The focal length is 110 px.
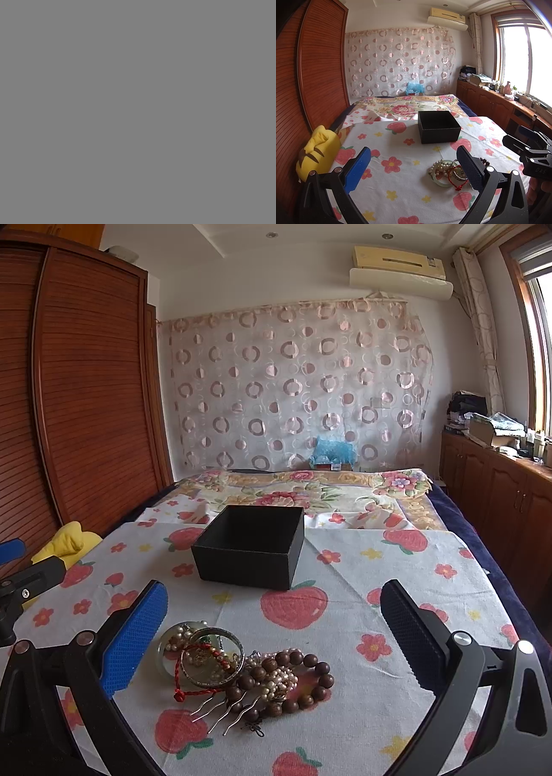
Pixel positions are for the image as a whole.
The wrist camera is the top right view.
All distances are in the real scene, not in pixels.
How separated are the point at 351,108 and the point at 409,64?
1437 mm

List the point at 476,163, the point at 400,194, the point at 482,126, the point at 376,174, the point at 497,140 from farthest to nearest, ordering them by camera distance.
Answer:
the point at 482,126
the point at 497,140
the point at 376,174
the point at 400,194
the point at 476,163

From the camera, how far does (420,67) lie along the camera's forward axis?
2.02 metres

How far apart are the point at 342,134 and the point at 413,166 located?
519mm

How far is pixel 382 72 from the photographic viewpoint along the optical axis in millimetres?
1931

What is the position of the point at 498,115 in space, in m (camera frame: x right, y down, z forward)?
(1.214, -0.017, 1.161)

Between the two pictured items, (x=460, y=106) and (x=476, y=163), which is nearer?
(x=476, y=163)

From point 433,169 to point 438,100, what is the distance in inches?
52.92

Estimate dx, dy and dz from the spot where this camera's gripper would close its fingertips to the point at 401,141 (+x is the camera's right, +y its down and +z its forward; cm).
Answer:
(-4.0, 4.6, 21.5)

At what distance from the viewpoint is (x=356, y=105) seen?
1.18m

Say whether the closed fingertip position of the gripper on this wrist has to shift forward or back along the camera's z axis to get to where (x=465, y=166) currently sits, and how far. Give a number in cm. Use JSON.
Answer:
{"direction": "back", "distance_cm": 4.5}

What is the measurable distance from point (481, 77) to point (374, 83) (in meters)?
2.08

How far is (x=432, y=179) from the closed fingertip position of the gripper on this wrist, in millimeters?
154

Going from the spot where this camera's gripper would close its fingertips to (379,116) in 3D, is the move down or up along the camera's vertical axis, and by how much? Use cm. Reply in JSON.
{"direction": "up", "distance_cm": 4.3}

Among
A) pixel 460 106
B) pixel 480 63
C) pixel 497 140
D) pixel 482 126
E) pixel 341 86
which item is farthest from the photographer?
pixel 480 63

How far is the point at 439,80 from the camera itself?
2.15 metres

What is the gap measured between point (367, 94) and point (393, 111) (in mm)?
1277

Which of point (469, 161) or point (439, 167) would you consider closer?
point (469, 161)

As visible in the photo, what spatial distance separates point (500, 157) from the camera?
0.827ft

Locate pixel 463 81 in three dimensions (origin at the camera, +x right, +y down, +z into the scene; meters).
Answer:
(1.054, -0.759, 1.996)

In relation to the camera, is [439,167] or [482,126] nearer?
[439,167]

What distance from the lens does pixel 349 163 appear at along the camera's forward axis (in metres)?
0.07

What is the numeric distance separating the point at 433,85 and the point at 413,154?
82.77 inches

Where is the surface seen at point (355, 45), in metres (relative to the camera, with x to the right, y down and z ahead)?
(-1.189, -1.451, 1.556)

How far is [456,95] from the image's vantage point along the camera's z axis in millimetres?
2355

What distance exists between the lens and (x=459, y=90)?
7.191 ft

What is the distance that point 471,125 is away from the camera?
43.2 centimetres
